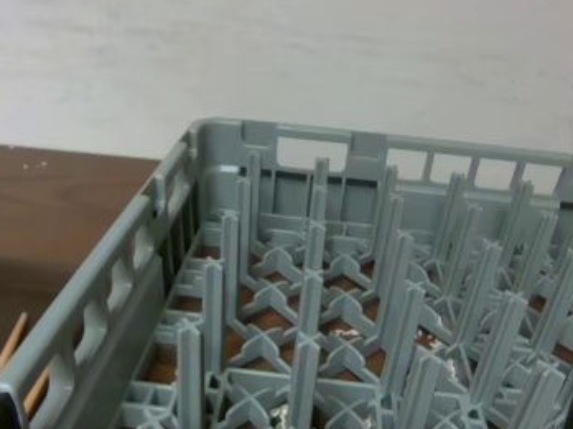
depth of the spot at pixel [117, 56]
About 57.8cm
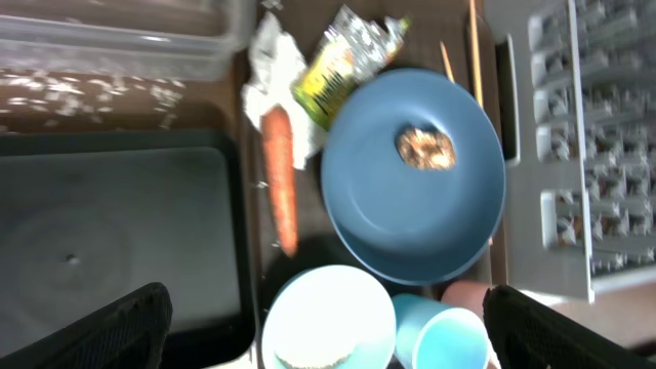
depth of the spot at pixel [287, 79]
About 29.5cm
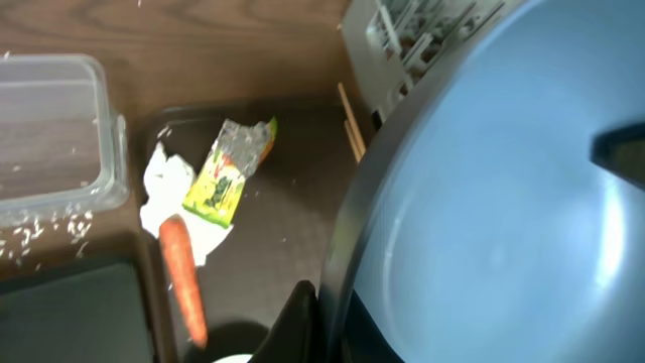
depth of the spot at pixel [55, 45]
About 38.2cm
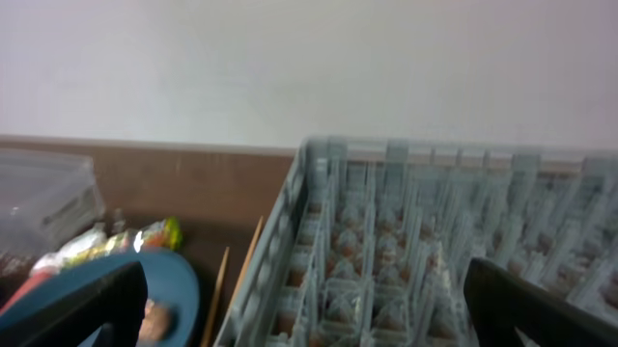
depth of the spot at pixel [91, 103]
About 71.2cm
